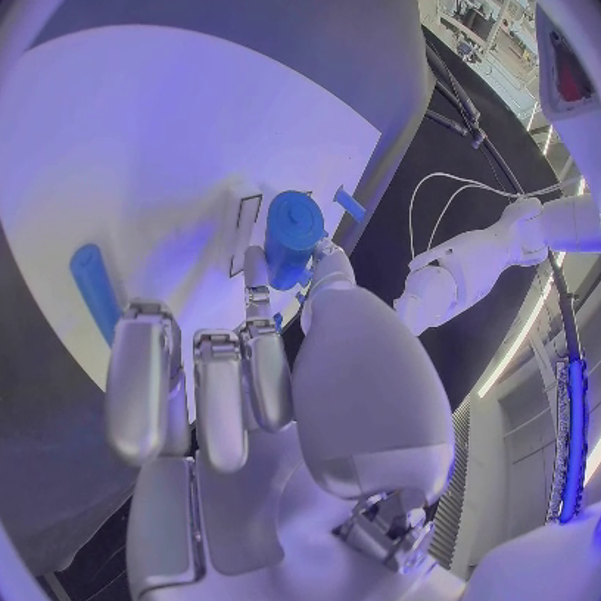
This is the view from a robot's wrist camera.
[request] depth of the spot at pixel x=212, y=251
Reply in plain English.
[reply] The spot at pixel x=212, y=251 sits about 12.9 cm away.
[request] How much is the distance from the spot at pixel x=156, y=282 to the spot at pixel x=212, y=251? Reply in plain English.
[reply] Roughly 4.3 cm in a straight line.
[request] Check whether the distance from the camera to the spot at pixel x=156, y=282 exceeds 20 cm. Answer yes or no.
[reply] No.
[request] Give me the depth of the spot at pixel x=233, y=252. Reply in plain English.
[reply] Maybe 13.3 cm.
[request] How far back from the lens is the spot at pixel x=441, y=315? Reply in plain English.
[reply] Roughly 29.5 cm from the viewpoint.
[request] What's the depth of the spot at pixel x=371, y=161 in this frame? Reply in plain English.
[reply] The camera is 31.0 cm from the spot at pixel x=371, y=161.
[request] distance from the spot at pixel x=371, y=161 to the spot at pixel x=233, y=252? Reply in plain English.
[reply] It's about 30.2 cm.
